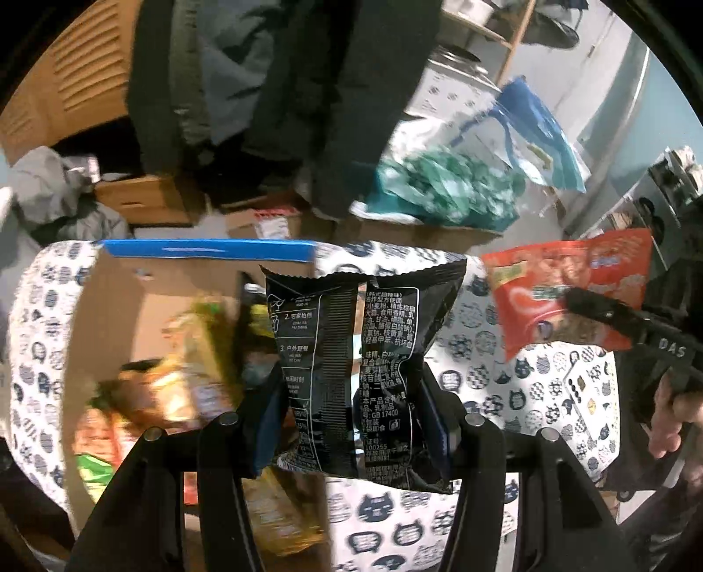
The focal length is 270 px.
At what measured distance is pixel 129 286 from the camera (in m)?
0.233

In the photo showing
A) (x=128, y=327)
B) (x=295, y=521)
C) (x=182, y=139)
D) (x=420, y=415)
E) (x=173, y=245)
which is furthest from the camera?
(x=182, y=139)

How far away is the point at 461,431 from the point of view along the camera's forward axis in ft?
0.239

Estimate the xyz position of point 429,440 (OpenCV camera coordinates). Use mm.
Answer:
(28, 49, 81)

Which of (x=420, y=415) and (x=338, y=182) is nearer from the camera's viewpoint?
(x=420, y=415)

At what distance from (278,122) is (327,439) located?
1.667 feet

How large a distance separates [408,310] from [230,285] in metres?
0.224

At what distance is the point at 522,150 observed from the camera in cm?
35.2

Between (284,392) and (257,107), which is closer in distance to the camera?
(284,392)

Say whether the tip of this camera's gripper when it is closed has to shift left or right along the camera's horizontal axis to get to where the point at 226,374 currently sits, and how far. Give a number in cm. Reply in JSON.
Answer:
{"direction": "left", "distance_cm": 9.0}

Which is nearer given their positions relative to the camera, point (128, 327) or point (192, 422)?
point (192, 422)

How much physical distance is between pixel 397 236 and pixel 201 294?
1.210 ft

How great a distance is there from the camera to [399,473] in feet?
0.295

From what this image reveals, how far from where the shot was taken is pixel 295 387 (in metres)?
0.092

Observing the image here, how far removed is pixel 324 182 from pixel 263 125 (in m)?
0.185

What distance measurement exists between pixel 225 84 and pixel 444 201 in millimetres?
416

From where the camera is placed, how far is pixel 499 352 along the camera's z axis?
0.345m

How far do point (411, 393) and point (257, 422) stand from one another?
0.054m

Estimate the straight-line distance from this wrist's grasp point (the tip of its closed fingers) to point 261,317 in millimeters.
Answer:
127

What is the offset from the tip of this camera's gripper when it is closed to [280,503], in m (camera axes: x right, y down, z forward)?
(-0.052, 0.120, 0.023)

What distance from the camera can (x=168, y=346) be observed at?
0.255m

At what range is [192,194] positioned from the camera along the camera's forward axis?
25.39 inches

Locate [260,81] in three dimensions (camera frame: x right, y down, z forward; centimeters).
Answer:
(-15.9, -38.4, 34.7)

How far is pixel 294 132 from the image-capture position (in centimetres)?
44.2

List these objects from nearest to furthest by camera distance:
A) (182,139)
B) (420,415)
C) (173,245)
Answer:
(420,415) → (173,245) → (182,139)

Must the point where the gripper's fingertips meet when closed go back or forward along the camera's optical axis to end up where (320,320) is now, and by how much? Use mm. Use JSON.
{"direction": "back", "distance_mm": 30}

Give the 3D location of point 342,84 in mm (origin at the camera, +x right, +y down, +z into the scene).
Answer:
(-10, -287, 282)
